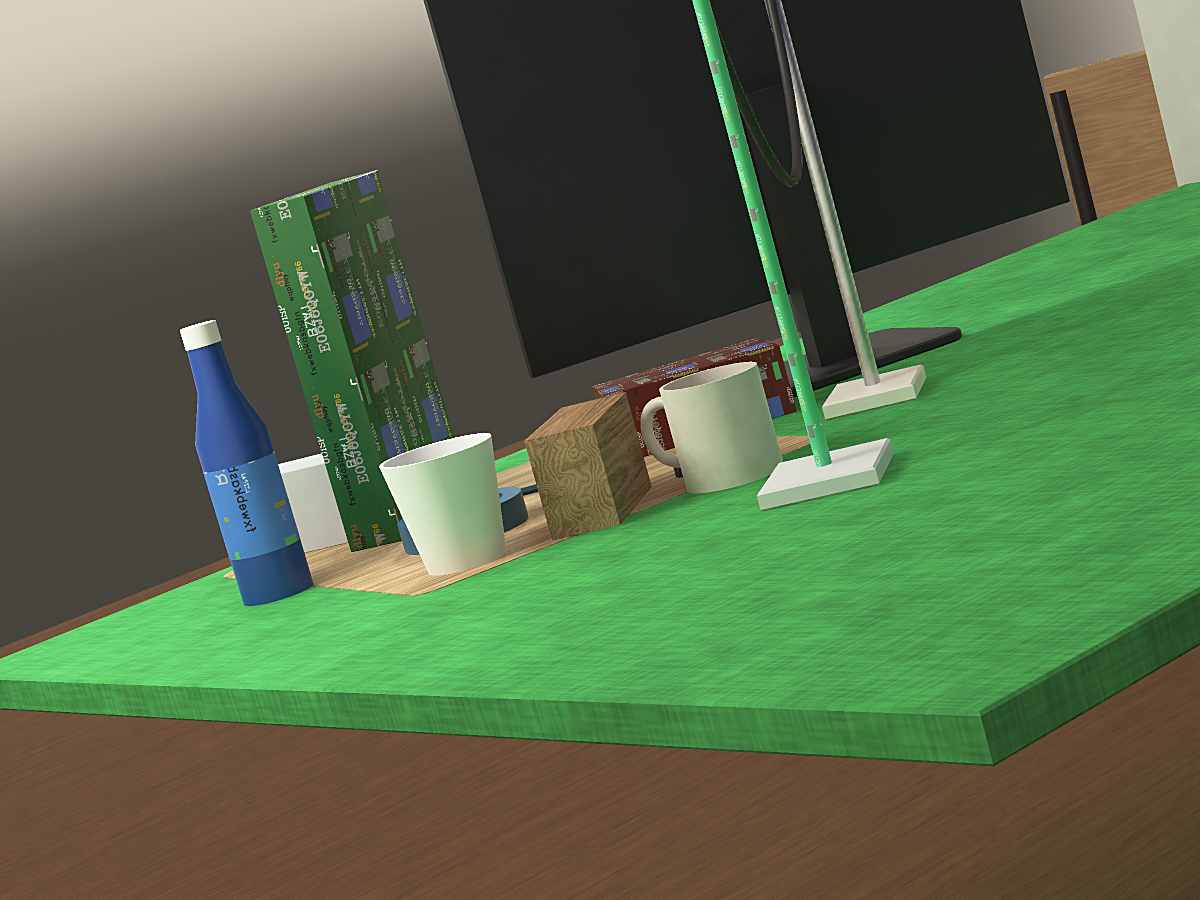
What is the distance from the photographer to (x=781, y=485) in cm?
191.0

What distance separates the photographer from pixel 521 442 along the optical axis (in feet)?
25.756

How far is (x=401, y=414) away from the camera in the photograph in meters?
2.274

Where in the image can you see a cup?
[450, 502]

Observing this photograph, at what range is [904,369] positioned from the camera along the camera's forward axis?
2.290m

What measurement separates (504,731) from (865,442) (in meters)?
0.591

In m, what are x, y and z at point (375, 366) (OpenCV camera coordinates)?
(-0.195, -0.073, 2.239)

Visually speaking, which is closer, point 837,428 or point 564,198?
point 837,428

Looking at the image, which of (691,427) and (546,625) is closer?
(546,625)

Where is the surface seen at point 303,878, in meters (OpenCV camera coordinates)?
(-0.452, 0.654, 3.934)

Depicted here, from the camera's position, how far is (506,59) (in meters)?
2.364

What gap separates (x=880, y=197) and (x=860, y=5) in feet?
0.613

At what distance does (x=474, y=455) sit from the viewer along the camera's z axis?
1.989 metres

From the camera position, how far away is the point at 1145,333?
2.220m

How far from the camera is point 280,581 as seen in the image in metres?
2.096

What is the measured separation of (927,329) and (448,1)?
0.574 m

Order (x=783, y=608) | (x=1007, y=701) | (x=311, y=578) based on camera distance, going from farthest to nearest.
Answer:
(x=311, y=578)
(x=783, y=608)
(x=1007, y=701)

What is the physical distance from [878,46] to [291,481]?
28.66 inches

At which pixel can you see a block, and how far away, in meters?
(588, 466), 2.007 meters
